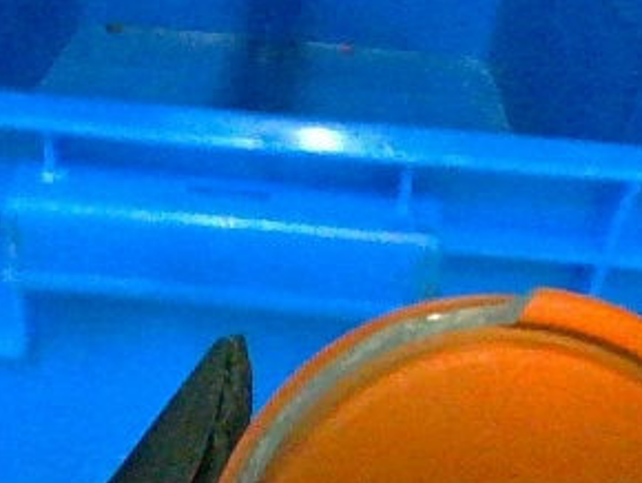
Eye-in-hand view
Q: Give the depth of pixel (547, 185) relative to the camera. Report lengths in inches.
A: about 8.1 in
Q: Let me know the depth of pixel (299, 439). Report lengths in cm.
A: about 6.7 cm
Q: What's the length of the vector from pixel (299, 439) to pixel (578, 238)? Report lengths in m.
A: about 0.164 m
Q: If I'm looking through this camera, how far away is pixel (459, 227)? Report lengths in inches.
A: about 8.4 in
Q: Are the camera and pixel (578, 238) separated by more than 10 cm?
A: yep
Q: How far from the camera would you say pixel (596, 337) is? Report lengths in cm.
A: about 6.6 cm
